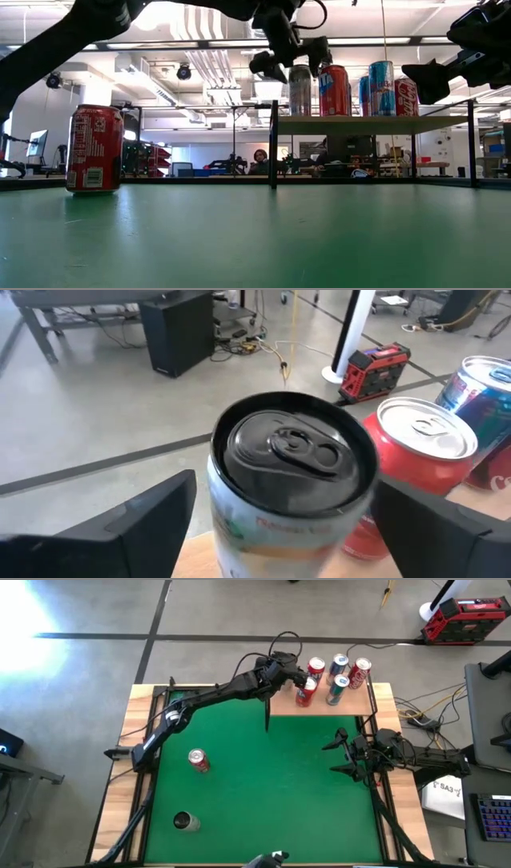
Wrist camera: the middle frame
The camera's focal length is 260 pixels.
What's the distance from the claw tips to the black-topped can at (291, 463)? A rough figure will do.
2 cm
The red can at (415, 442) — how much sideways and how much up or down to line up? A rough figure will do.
8 cm right, 0 cm up
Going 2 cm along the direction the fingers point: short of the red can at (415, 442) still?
yes
